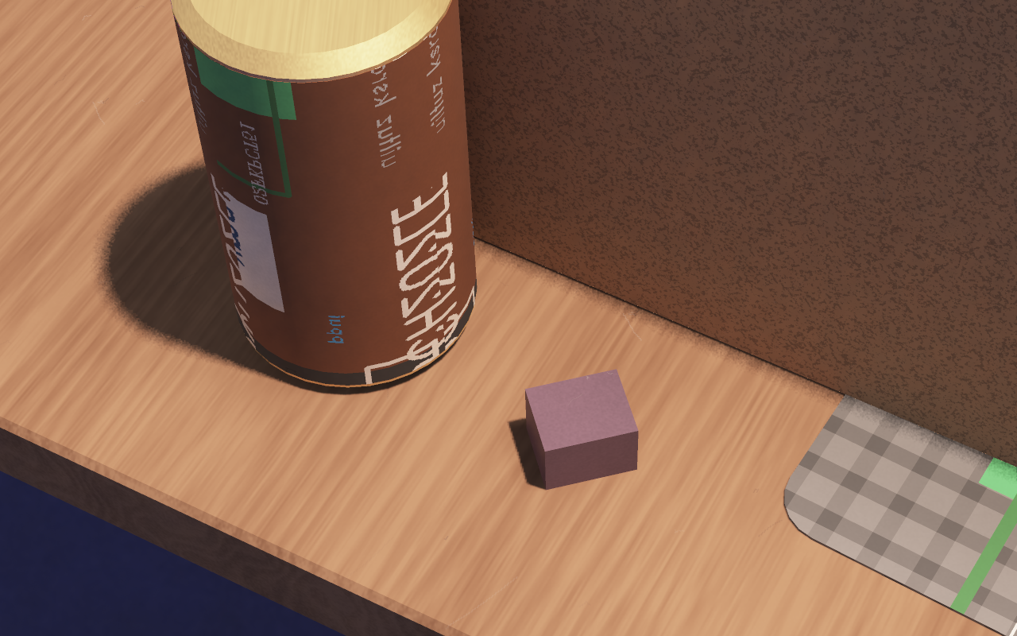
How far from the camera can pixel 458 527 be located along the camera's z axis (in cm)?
52.1

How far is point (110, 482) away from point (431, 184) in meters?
0.120

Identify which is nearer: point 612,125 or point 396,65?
point 396,65

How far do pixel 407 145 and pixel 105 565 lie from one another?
2.801ft

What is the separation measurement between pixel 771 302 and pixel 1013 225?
0.270 ft

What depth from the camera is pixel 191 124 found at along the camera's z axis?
611mm

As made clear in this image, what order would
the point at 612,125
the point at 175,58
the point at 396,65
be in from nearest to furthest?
the point at 396,65, the point at 612,125, the point at 175,58

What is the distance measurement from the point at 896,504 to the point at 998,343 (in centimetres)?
5.2

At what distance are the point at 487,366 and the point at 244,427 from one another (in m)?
0.066

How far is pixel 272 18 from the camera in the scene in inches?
18.16

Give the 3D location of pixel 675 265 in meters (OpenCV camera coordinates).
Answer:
(0.044, -0.014, 0.541)

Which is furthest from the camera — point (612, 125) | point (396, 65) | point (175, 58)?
point (175, 58)

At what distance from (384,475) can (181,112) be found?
0.147m

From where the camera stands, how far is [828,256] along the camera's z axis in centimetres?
50.6

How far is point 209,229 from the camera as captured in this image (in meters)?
0.585

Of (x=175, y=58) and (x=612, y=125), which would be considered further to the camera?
(x=175, y=58)

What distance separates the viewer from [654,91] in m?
0.496

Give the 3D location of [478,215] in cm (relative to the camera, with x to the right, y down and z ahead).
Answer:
(-0.8, -2.8, 57.1)

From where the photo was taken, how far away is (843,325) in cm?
52.2

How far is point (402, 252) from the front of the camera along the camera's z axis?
50.8cm

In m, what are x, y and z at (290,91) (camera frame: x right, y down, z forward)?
(-0.048, -0.050, 0.458)

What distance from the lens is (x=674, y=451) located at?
21.00 inches
